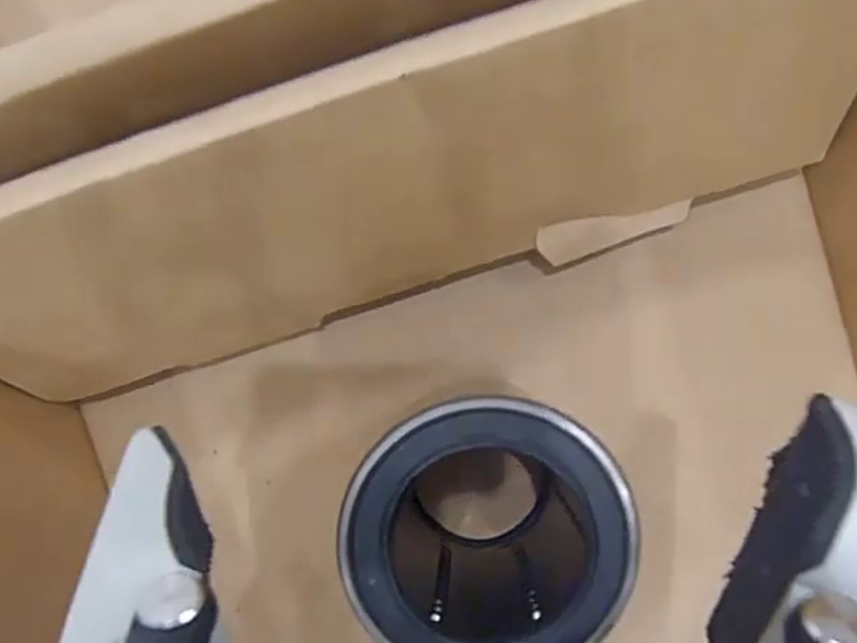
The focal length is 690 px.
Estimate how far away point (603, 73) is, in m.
0.120
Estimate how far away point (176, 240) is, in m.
0.131
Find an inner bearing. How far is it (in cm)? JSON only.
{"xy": [486, 528], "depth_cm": 18.0}
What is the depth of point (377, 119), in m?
0.117
